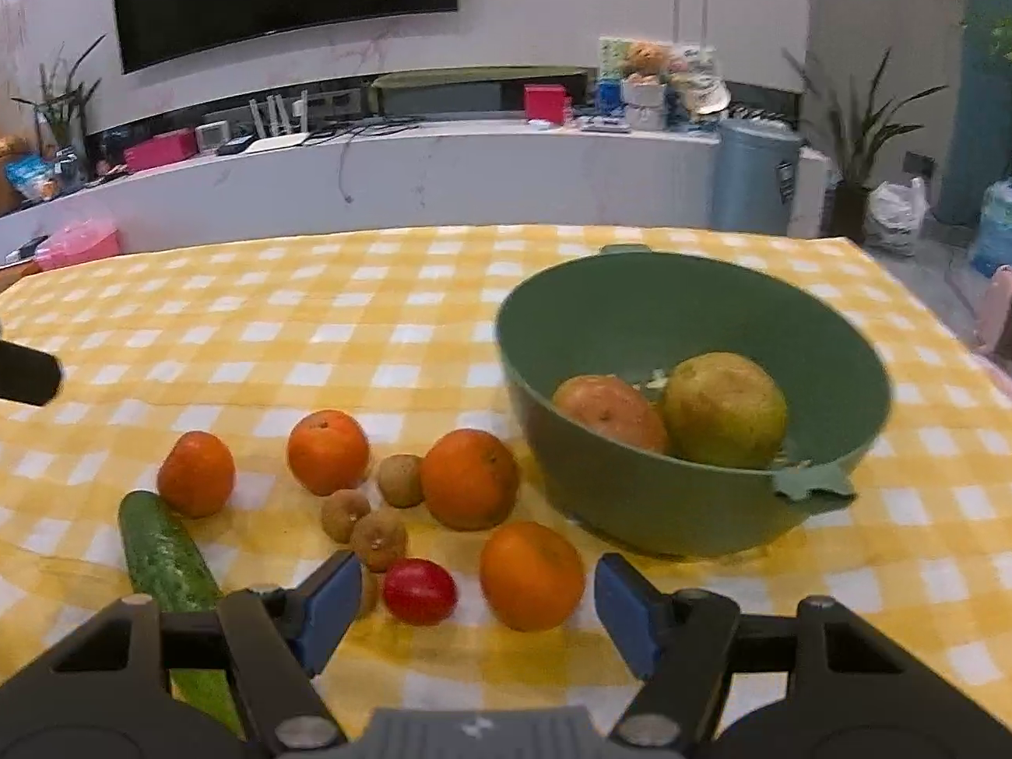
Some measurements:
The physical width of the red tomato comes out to 3.1 cm.
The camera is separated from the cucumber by 21.7 cm.
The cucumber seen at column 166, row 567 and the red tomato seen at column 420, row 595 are 11.0 cm apart.
